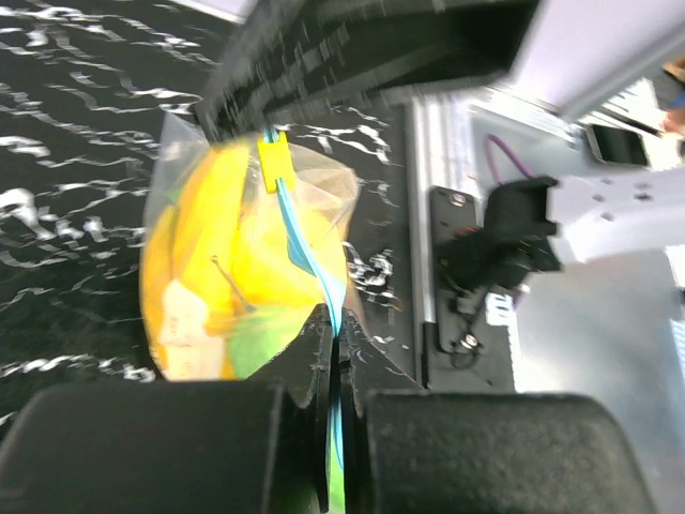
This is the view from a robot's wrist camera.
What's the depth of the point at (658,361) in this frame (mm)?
Roughly 608 mm from the viewpoint.

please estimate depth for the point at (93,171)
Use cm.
Approximately 35.9 cm.

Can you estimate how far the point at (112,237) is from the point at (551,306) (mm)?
Roughly 515 mm.

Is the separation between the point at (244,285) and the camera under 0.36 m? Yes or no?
Yes

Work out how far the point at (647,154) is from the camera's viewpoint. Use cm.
Around 74.8 cm.

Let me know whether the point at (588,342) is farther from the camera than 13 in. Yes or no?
Yes

